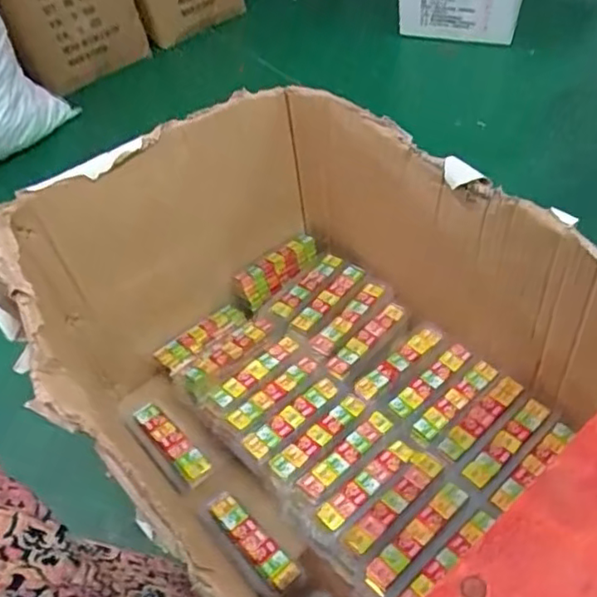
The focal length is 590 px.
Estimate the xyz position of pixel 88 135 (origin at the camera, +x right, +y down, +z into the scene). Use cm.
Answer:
(-64.4, -50.2, 201.2)

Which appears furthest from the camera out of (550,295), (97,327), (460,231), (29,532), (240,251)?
(240,251)

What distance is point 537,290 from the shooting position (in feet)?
1.877

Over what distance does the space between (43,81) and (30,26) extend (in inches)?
6.18

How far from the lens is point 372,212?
0.754 meters

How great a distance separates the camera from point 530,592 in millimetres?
255

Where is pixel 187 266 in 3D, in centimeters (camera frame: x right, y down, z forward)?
(-14.2, -4.0, 81.1)

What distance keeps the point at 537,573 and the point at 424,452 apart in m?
0.351

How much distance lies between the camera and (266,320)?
0.762 m

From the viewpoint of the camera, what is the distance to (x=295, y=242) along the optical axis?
0.850m

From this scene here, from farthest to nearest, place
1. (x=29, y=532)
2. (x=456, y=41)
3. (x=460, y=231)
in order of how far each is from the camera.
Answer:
(x=456, y=41) → (x=460, y=231) → (x=29, y=532)

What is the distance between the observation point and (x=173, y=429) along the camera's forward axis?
0.712 m

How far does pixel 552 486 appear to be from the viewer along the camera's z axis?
0.282 metres

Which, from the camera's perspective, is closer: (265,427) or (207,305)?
(265,427)

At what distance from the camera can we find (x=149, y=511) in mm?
378

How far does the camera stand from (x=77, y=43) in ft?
6.290

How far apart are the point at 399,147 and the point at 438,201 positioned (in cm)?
7.2

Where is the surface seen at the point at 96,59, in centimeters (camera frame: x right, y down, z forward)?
(-59.9, -72.0, 196.8)

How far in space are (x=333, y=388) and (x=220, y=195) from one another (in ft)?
0.925

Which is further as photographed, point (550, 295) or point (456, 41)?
point (456, 41)

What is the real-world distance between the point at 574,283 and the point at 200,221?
0.469 m

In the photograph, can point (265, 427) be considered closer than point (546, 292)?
No

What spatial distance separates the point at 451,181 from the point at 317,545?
40.6 cm
